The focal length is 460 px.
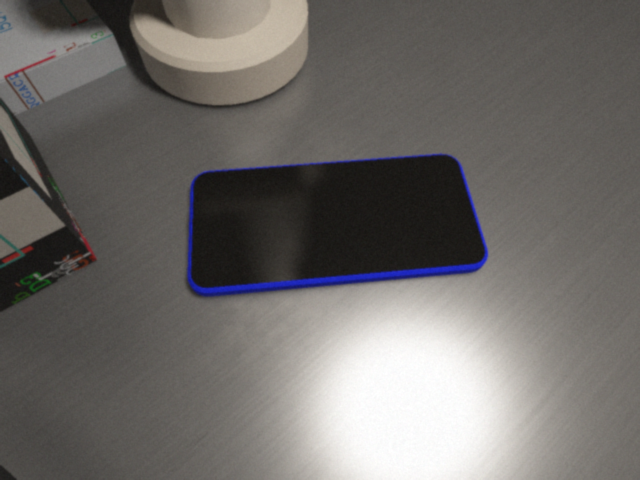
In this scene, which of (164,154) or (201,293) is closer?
(201,293)

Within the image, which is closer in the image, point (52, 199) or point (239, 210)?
point (52, 199)

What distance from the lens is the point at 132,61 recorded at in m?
0.33

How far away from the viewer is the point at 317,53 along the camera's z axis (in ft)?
1.09

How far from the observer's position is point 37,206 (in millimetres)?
201

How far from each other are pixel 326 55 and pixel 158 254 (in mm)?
185

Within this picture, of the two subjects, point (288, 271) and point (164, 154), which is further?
point (164, 154)

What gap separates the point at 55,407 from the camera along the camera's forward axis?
21.6cm

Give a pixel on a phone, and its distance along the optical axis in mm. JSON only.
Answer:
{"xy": [331, 224], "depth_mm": 256}

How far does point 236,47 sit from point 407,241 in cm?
15.7

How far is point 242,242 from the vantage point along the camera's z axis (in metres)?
0.25

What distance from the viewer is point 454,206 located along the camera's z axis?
26.3 cm

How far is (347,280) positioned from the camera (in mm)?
242

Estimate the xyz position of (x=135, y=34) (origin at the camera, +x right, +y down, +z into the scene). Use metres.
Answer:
(-0.116, -0.129, 0.292)

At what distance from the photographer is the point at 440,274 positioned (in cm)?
24.9

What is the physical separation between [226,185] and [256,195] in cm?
1.9

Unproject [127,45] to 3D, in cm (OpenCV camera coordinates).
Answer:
(-13.9, -14.0, 33.4)

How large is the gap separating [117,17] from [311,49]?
14.9 cm
